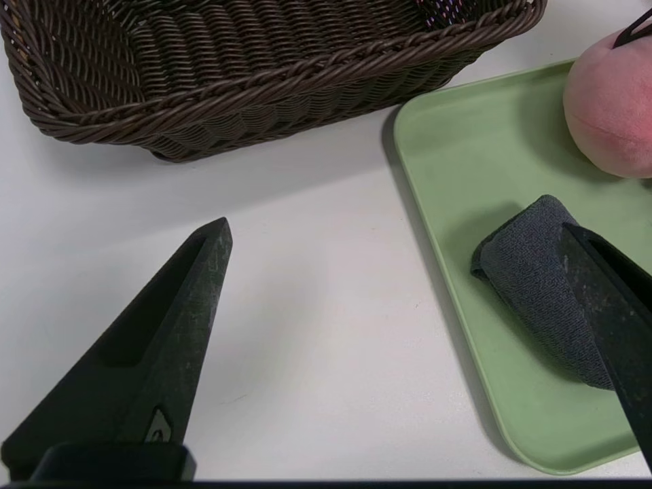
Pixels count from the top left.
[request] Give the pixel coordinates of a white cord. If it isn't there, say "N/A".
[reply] N/A
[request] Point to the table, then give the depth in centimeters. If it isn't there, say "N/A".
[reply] (305, 339), 28.5 cm
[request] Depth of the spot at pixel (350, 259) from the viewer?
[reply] 30.1 cm.
